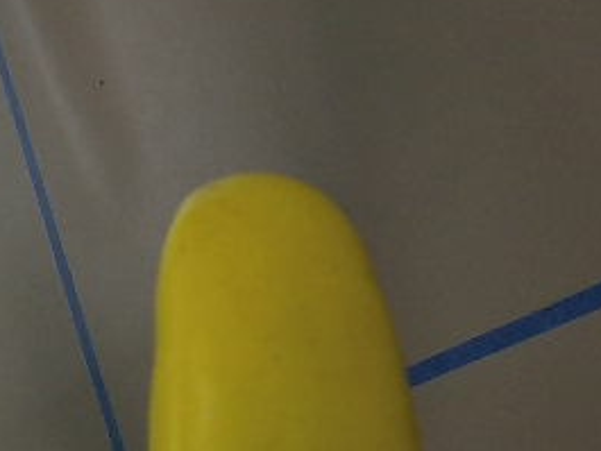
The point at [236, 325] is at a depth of 156 mm.
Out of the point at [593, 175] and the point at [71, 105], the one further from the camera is the point at [71, 105].
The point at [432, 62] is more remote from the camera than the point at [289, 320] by 347 mm.
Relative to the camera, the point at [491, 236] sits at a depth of 485 mm.
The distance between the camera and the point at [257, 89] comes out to 573 mm.
